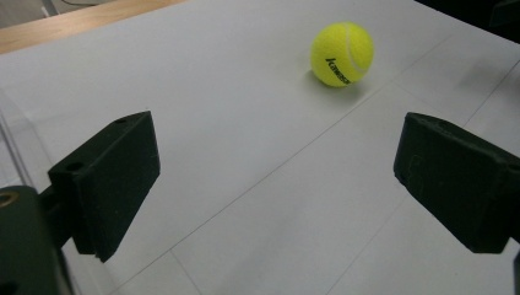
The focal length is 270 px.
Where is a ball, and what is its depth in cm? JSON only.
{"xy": [341, 54], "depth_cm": 26.3}
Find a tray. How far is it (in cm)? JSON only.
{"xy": [15, 153], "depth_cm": 21.7}
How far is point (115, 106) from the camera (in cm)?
25.8
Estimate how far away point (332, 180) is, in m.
0.232
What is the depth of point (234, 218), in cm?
20.2
